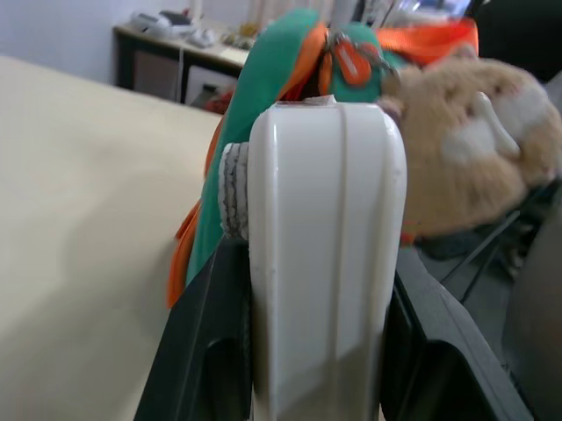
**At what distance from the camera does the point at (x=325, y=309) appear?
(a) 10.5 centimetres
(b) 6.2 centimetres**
b

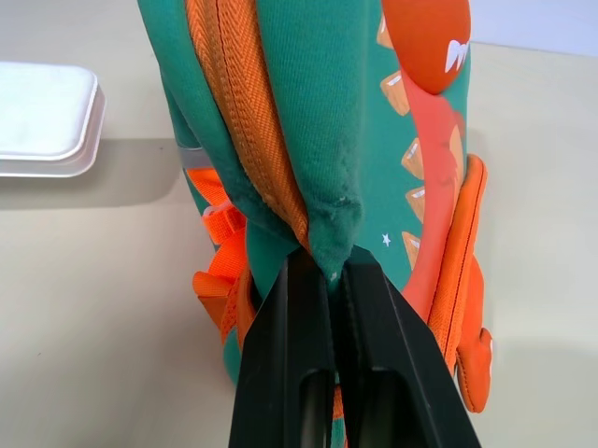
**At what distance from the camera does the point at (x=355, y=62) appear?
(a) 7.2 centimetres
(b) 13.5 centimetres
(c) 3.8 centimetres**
a

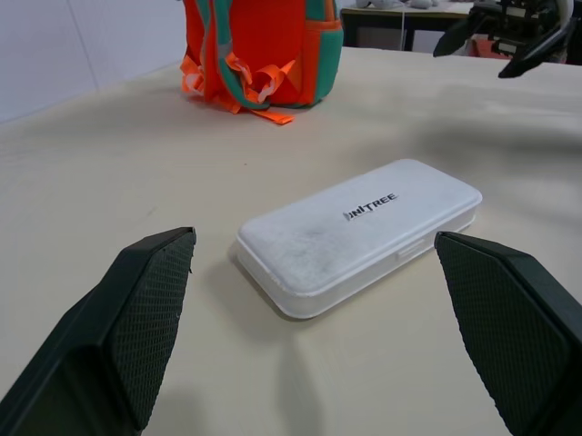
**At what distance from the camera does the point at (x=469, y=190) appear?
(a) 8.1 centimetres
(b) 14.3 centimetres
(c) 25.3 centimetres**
c

